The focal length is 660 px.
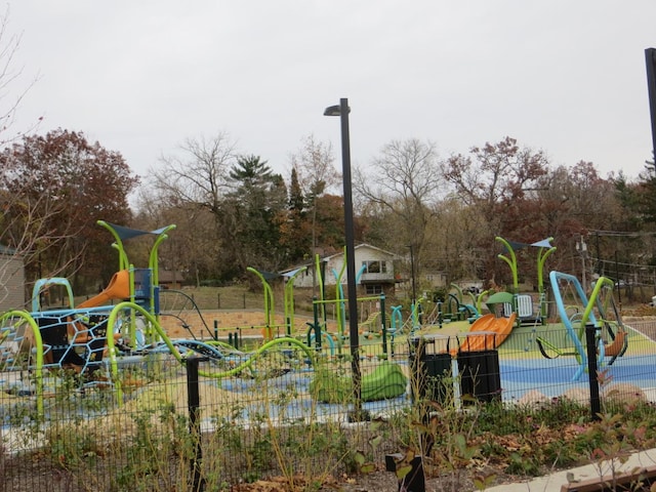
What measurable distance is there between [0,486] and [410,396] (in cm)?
342

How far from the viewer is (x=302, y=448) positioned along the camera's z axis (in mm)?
5160

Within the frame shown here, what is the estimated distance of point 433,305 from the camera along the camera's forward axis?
32.6 meters

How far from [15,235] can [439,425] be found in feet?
65.1

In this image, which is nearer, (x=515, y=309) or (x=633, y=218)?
(x=515, y=309)

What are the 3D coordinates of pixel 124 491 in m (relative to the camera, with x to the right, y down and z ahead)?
(-1.44, 1.73, 4.69)

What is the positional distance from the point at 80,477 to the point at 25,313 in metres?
5.08

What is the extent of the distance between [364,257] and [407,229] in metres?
8.74

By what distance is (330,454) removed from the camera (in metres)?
5.02

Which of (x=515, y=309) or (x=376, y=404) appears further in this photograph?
(x=515, y=309)

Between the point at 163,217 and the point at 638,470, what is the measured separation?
46.9 m

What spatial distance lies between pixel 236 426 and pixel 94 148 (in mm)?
34077

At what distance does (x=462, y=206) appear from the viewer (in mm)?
44750

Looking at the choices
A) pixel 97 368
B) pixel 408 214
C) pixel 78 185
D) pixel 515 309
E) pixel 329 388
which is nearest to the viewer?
pixel 329 388

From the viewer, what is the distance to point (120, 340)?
1285 centimetres

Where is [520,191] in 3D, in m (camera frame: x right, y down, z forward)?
(12.18, -3.47, 42.09)

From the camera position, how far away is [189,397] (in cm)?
480

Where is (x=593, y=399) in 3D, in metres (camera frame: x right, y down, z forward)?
(2.72, 1.57, 6.79)

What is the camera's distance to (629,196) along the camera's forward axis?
4959 cm

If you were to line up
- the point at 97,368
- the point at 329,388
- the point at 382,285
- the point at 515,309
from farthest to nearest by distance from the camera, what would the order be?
1. the point at 382,285
2. the point at 515,309
3. the point at 97,368
4. the point at 329,388

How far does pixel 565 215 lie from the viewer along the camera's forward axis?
42406mm

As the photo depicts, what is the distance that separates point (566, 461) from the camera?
5543 mm
